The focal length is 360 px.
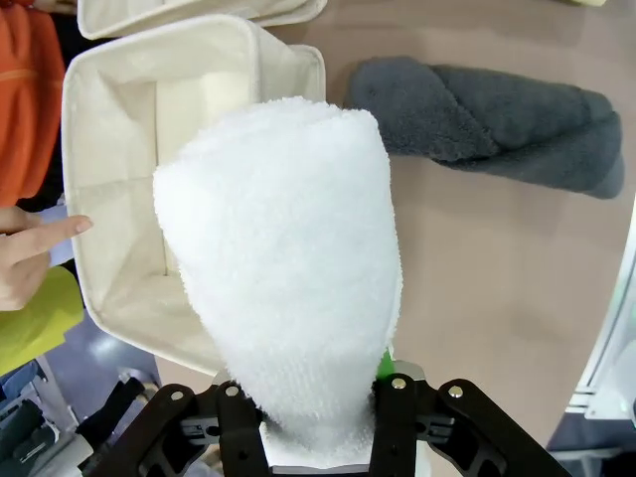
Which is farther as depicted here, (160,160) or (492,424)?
(160,160)

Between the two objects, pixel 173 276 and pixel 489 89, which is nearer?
pixel 489 89

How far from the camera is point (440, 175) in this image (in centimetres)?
31.2

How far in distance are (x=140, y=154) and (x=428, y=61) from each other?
12.38 inches

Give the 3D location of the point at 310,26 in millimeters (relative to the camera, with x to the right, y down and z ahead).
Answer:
(-7, -211, 306)

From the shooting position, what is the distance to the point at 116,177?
343mm

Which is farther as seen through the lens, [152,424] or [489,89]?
[489,89]

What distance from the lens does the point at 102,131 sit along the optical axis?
31.5 centimetres

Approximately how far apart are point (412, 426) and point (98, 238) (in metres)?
0.362

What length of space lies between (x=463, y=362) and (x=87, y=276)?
0.416 metres

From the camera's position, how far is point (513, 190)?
0.294m

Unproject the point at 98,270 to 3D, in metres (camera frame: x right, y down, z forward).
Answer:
(-0.235, 0.029, 0.339)

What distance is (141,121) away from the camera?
357 mm

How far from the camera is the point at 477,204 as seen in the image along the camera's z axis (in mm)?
309

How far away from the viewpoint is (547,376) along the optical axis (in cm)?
33.0

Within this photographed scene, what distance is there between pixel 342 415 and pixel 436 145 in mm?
201

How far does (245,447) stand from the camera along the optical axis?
82mm

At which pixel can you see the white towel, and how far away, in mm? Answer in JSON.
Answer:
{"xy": [289, 268], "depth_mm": 85}
